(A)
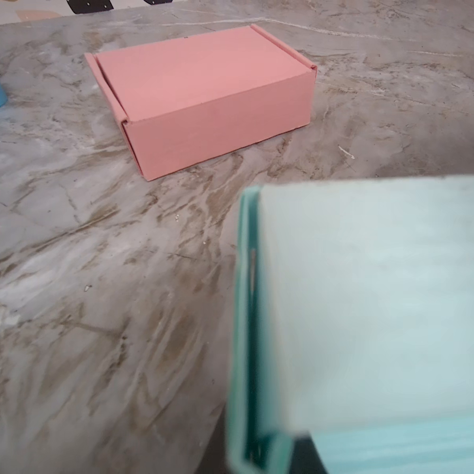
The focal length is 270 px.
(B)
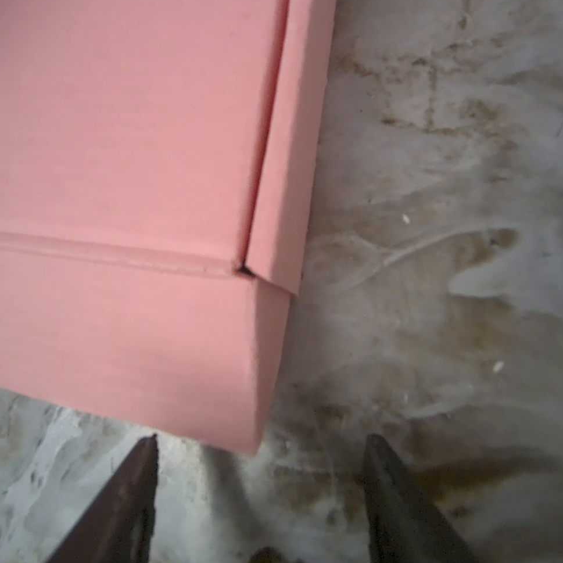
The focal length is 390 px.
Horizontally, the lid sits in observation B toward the left.
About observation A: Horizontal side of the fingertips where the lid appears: left
